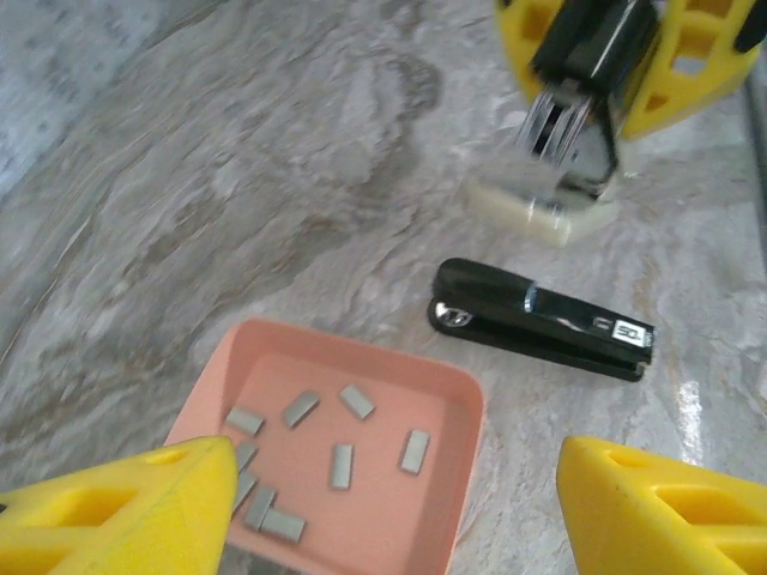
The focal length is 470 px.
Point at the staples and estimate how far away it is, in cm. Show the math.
Pixel: (342, 460)
Edge pixels: (339, 489), (344, 444)
Size in the image = sqrt((344 - 339)**2 + (489 - 444)**2) = 45 px
Real size ~ 2.8 cm
Distance from the camera = focal length * real size / size in the image = 470 * 2.8 / 45 = 29.2 cm
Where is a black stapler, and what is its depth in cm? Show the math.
Pixel: (539, 321)
Edge pixels: (432, 291), (654, 347)
Size in the image = sqrt((654 - 432)**2 + (347 - 291)**2) = 229 px
Real size ~ 14.3 cm
Distance from the camera = focal length * real size / size in the image = 470 * 14.3 / 229 = 29.3 cm
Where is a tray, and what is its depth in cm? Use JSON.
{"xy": [361, 352], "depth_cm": 31.4}
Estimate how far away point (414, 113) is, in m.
0.49
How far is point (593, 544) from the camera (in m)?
0.08
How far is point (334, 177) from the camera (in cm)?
45.3
